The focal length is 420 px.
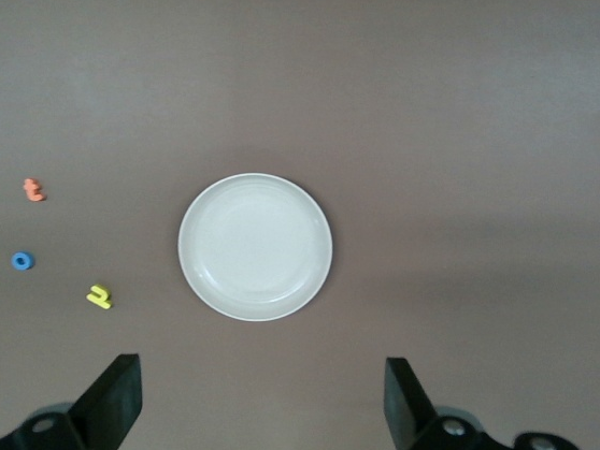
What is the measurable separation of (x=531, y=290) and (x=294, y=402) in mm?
368

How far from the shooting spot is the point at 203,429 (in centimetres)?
62.1

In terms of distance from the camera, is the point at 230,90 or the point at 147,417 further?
the point at 147,417

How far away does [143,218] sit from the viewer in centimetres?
55.9

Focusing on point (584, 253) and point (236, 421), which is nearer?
point (584, 253)

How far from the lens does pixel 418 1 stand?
49.9 cm

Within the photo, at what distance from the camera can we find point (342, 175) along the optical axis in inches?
21.37

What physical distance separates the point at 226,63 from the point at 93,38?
0.17 metres

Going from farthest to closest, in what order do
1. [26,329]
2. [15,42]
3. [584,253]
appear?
1. [26,329]
2. [584,253]
3. [15,42]

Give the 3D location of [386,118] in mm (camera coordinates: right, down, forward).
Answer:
(110, -136, 527)

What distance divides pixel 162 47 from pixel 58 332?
0.42m

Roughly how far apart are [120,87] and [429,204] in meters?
0.43

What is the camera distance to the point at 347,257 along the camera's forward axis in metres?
0.56

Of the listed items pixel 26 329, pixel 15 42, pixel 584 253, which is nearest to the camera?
pixel 15 42

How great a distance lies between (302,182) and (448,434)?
45.7 centimetres

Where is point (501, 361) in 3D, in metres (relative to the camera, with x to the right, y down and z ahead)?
(0.284, 0.192, 0.590)

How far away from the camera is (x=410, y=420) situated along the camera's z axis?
11.8 centimetres

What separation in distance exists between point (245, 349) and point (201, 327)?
0.07 meters

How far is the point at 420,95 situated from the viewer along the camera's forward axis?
521mm

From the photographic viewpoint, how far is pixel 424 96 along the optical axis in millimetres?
521

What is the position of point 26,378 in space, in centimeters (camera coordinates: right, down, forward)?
(-40.6, 22.8, 61.0)

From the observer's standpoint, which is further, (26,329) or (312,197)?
(26,329)

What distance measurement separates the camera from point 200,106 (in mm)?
527
